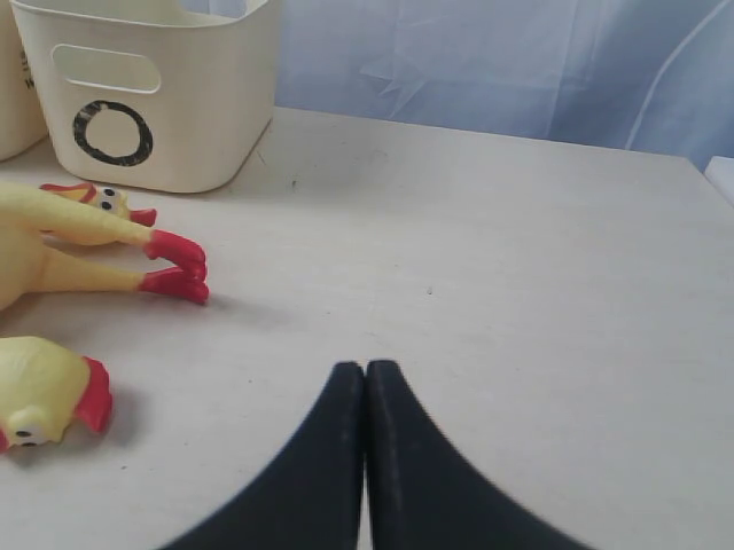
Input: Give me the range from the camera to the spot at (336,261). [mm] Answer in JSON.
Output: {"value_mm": 437}
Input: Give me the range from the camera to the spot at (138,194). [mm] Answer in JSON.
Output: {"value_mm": 486}
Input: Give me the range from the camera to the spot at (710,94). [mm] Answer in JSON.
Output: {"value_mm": 744}
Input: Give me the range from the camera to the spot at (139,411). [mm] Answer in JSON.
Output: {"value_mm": 310}
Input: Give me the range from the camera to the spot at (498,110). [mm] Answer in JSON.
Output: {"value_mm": 775}
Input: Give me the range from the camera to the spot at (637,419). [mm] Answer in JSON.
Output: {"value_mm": 341}
